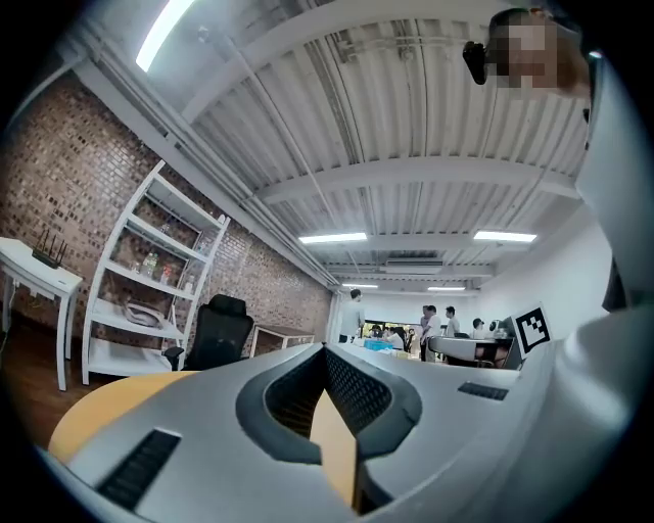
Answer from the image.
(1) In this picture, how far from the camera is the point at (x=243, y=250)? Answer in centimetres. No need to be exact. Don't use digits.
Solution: Two hundred fifty-three centimetres.
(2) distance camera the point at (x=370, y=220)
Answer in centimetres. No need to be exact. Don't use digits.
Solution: Two hundred seventy-six centimetres.
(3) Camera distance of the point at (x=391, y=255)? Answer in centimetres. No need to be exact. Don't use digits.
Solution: Three hundred eighty-seven centimetres.
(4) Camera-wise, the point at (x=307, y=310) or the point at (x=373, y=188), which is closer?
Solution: The point at (x=373, y=188).
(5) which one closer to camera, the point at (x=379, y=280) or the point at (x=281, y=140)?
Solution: The point at (x=281, y=140).
